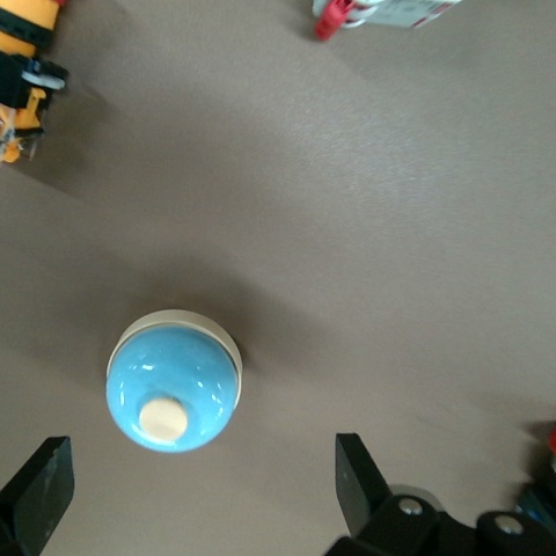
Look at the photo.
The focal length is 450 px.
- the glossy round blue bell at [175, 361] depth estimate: 18.3 cm.
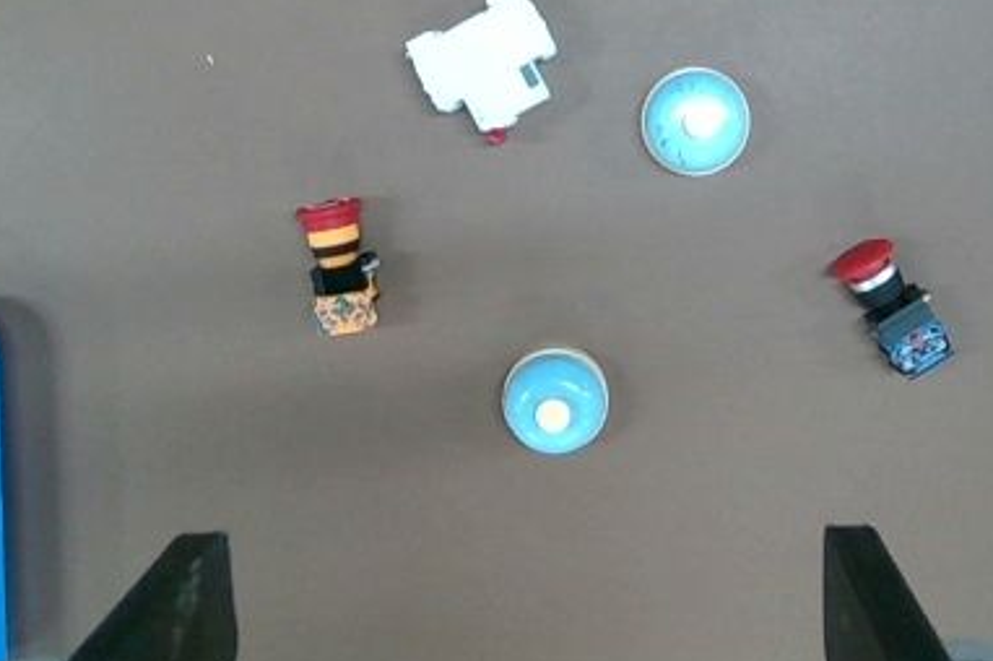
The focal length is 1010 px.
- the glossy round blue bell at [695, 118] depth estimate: 56.9 cm.
